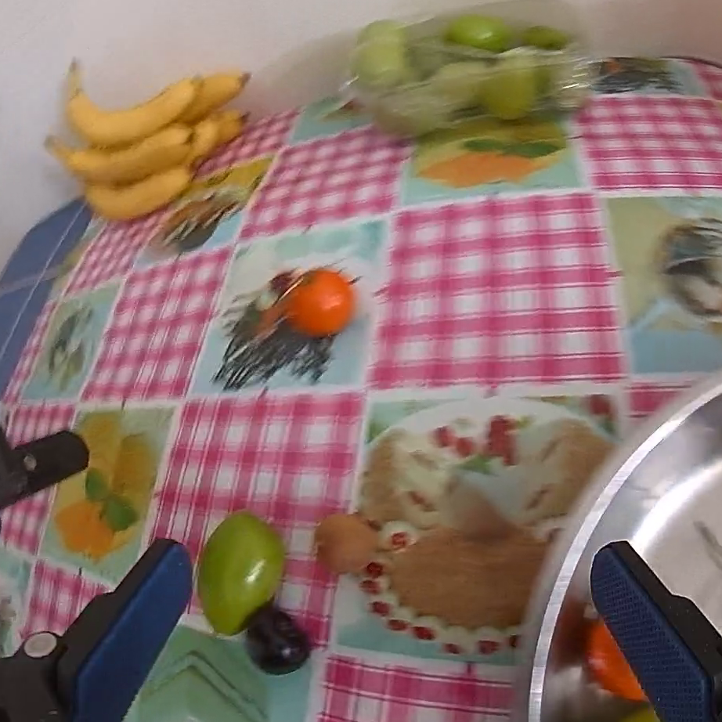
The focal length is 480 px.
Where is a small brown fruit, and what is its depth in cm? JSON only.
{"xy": [345, 540], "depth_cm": 18.4}
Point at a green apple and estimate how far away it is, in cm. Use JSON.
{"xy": [241, 558], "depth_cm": 18.2}
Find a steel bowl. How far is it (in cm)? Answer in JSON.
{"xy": [698, 463], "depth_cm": 16.0}
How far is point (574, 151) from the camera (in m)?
0.26
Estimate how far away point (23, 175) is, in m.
0.50
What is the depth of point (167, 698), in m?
0.19
